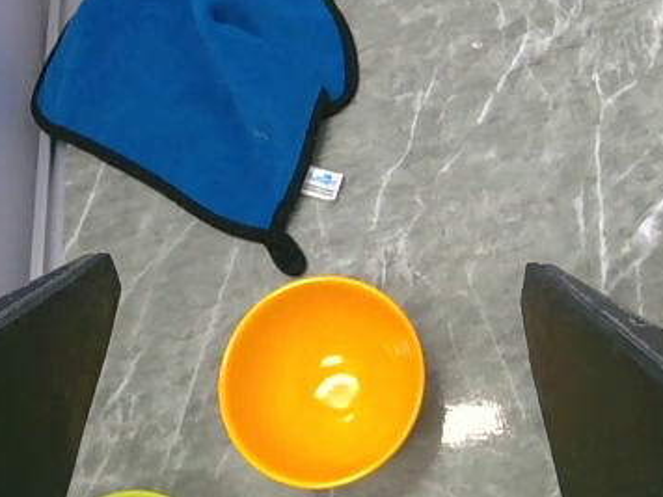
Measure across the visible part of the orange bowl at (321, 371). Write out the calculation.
True size ≈ 11.1 cm
Edges: (246, 458), (397, 307)
Size in pixels = √((397 - 246)² + (458 - 307)²) = 214 px
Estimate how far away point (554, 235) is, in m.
0.45
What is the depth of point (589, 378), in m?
0.11
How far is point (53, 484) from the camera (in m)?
0.12
